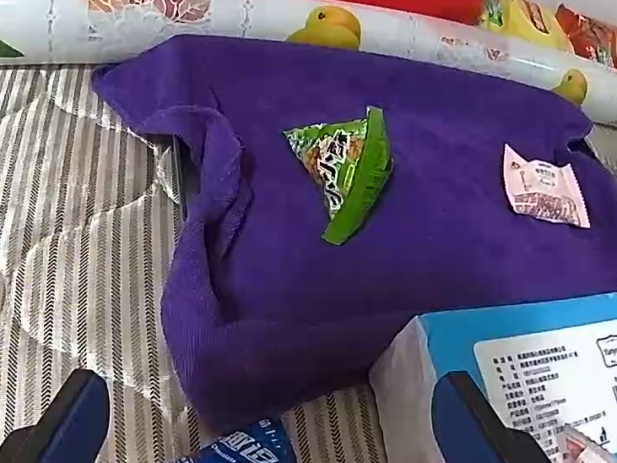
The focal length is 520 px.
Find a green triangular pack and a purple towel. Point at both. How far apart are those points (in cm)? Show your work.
Green triangular pack: pixel (348, 171), depth ≈ 26.4 cm
Purple towel: pixel (407, 230), depth ≈ 29.6 cm
Difference across the image ≈ 5.0 cm
Depth difference = 29.6 - 26.4 = 3.2 cm
Total distance = √(difference across the image² + depth difference²) = √(5.0² + 3.2²) = 5.9 cm
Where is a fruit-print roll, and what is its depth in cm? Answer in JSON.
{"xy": [145, 19], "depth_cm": 29.0}
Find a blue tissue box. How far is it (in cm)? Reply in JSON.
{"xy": [559, 382], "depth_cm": 19.0}
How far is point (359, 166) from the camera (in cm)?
25.1
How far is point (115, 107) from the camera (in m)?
0.297
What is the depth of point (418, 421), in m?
0.193
